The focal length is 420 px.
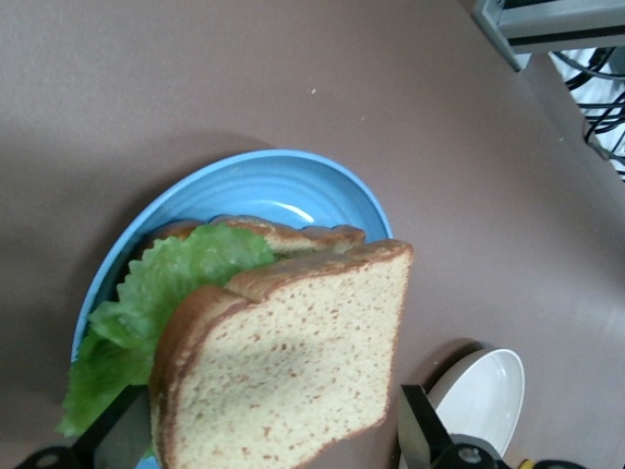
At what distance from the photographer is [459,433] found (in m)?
0.470

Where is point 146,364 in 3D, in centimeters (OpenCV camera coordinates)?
(-6.9, 5.4, 17.3)

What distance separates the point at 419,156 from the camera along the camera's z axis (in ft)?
1.049

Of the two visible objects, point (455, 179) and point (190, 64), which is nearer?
point (190, 64)

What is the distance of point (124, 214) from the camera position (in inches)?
7.75

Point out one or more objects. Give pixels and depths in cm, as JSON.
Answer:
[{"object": "top bread slice", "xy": [288, 376], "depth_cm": 17.4}, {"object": "frilly lettuce leaf", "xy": [173, 288], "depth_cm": 17.9}]

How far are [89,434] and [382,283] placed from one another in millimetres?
126

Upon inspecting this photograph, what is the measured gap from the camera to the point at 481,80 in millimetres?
346

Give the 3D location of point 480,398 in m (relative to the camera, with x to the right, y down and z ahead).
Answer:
(0.188, 0.184, 0.475)

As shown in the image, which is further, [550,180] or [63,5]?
[550,180]

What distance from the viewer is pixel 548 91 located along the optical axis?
41.7 cm

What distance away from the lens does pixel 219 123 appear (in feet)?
0.706

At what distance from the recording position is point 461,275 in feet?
1.313

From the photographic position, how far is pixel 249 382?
0.532 ft

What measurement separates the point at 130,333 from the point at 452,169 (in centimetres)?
27.5

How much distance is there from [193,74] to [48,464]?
16.7 centimetres

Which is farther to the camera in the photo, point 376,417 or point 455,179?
point 455,179

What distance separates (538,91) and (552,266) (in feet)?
0.754
